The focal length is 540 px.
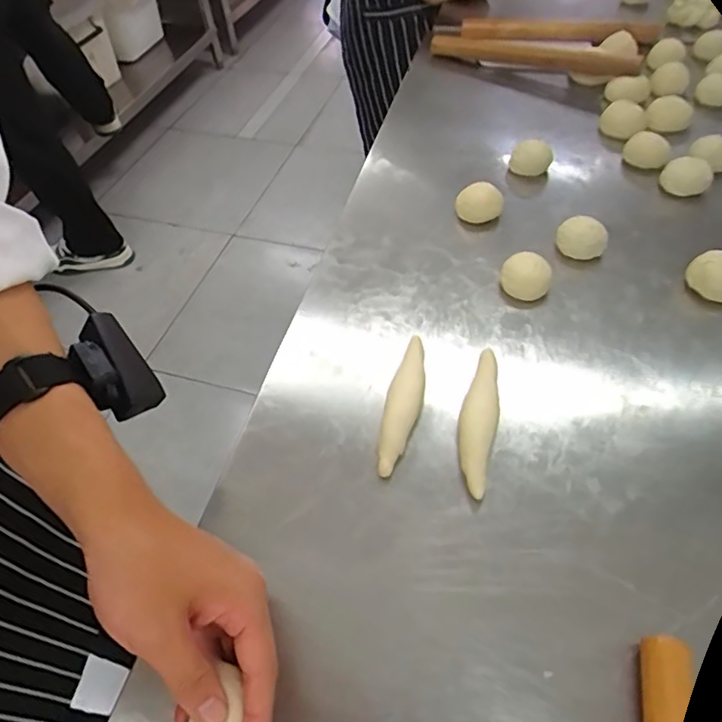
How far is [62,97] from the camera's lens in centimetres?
191.0

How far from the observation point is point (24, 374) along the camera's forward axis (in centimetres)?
30.7

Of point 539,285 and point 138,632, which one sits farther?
point 539,285

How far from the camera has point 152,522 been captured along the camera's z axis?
292 millimetres

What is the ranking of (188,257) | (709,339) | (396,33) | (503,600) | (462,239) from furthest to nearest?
1. (188,257)
2. (396,33)
3. (462,239)
4. (709,339)
5. (503,600)

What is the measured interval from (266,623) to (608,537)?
0.790 feet

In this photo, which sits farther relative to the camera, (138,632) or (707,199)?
(707,199)

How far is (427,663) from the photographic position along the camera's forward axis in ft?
1.098

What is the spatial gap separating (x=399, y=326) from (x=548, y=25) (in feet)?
2.580

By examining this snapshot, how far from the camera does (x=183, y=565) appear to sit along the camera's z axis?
0.284 m

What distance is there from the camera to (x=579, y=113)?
754 millimetres

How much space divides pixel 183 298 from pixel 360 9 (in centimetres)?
102.4

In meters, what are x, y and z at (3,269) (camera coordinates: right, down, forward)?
(-0.211, -0.054, 0.317)

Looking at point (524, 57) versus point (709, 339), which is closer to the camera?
point (709, 339)

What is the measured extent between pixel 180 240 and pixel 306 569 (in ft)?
5.729

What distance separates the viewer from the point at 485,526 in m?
0.382

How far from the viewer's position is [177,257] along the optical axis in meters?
1.894

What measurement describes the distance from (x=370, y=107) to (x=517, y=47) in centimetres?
53.9

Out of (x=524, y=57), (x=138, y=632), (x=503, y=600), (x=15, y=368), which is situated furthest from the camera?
(x=524, y=57)

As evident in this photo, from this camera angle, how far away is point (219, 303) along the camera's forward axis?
69.41 inches

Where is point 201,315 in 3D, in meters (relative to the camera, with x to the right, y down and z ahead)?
(-0.506, -0.145, 1.704)

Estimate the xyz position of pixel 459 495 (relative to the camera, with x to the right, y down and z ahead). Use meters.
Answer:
(0.072, 0.099, 0.395)

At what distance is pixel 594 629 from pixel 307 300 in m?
0.360
